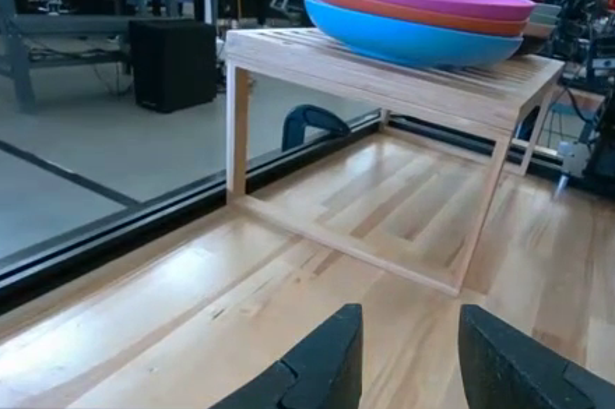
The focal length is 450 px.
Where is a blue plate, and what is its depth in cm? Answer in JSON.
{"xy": [406, 42], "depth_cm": 33.5}
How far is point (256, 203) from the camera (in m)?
0.468
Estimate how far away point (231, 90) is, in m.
0.406
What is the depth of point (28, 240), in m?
1.721
